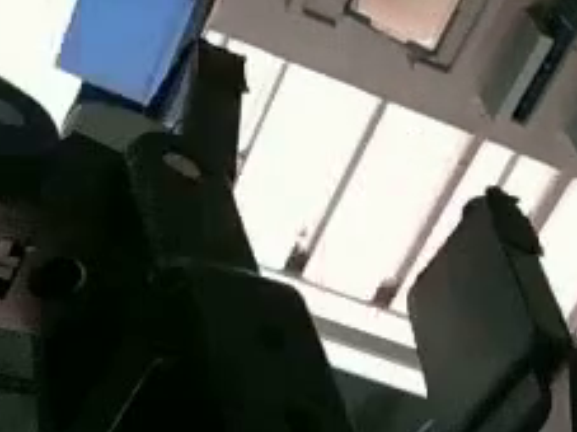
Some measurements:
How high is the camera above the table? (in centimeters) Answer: 34.7 cm
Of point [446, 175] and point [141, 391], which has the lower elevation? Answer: point [446, 175]
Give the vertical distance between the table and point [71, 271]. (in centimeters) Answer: 25.5 cm
